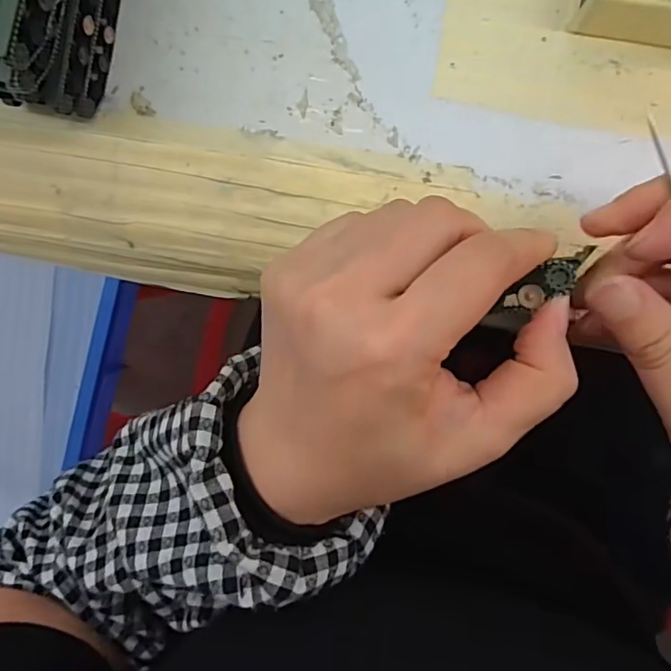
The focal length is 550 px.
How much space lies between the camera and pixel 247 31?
0.24 meters

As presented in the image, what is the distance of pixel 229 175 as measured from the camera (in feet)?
0.81

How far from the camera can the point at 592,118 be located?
0.750ft

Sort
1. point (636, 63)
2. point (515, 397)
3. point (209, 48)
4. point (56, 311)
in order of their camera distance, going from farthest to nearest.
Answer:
point (56, 311) → point (209, 48) → point (636, 63) → point (515, 397)

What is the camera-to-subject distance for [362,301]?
152 millimetres

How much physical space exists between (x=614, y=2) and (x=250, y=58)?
155 millimetres

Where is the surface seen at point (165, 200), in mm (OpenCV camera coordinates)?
(-79, -65, 251)

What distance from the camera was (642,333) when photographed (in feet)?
0.55

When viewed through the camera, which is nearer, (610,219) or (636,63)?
(610,219)

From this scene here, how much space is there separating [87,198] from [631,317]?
235 mm

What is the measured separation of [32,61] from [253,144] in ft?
0.30

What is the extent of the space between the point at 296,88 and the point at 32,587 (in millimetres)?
263

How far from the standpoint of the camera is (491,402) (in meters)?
0.17

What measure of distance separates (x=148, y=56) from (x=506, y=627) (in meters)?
0.42

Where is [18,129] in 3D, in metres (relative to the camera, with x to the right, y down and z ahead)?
(-0.153, -0.101, 0.258)

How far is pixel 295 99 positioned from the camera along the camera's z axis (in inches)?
9.62

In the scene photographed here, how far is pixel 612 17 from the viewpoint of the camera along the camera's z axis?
0.20m

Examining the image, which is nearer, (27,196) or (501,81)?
(501,81)

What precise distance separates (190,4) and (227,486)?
217mm

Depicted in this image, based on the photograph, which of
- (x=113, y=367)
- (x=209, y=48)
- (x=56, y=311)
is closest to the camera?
(x=209, y=48)

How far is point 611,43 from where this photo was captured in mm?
222

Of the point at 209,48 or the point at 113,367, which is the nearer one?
the point at 209,48

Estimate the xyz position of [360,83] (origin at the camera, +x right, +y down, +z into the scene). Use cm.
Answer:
(1.2, -11.6, 24.0)
